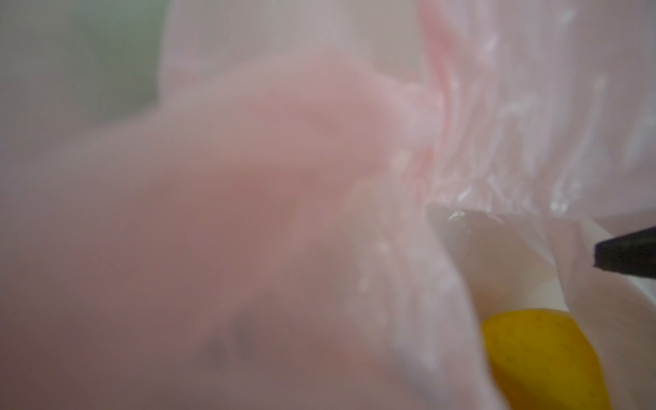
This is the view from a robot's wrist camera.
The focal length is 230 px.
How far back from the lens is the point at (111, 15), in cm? 11.6 cm
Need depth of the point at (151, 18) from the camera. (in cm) 11.8 cm
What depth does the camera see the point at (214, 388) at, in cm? 6.4 cm
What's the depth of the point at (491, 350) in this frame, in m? 0.104 m
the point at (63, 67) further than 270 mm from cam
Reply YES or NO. NO
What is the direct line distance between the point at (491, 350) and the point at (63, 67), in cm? 23.6 cm
